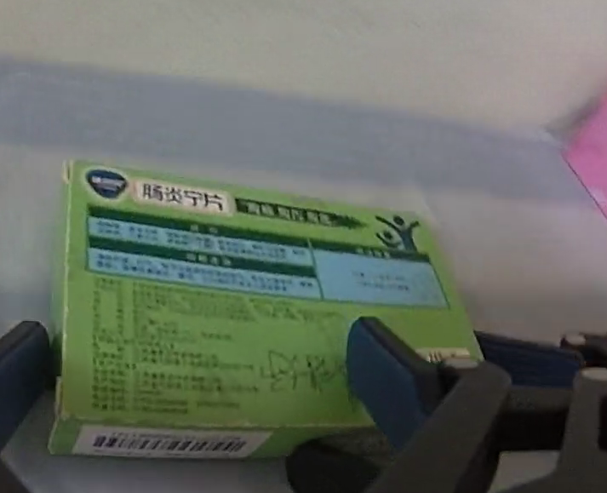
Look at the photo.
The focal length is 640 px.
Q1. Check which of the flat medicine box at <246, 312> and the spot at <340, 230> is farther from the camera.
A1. Between the flat medicine box at <246, 312> and the spot at <340, 230>, the greater distance from the camera belongs to the spot at <340, 230>.

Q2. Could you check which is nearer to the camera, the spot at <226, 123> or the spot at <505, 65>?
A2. Looking at the spot at <226, 123> and the spot at <505, 65>, what sits nearer the lens is the spot at <226, 123>.

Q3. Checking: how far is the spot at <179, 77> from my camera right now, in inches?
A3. From the lens, the spot at <179, 77> is about 10in away.

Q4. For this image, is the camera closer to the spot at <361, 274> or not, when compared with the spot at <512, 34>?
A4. Yes.

